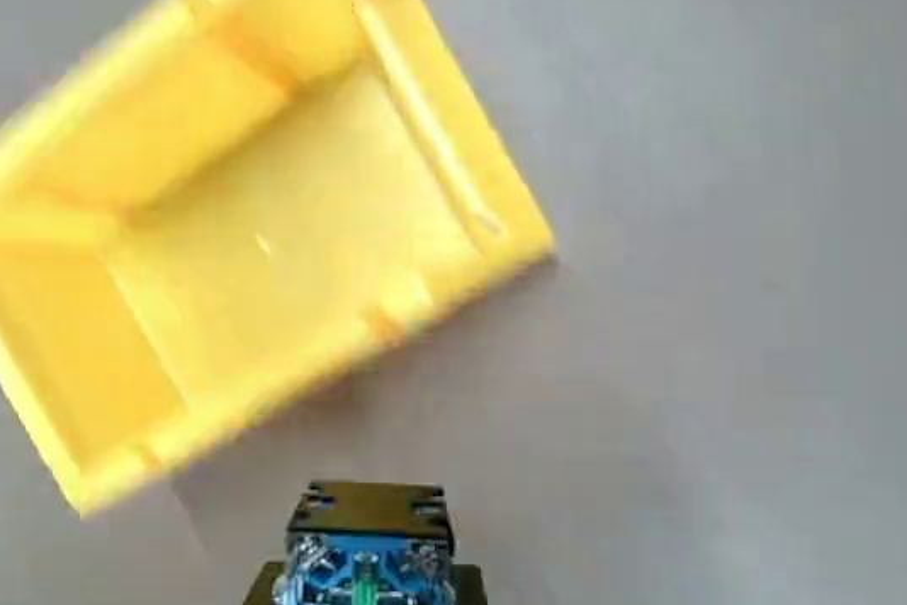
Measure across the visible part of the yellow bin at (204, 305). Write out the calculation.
True span: about 10.3 cm
Edge pixels: (117, 34), (315, 382)
Span in pixels = sqrt((315 - 117)^2 + (382 - 34)^2) = 400 px
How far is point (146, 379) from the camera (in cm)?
25.3
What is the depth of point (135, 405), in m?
0.243
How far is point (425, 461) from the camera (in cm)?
26.7
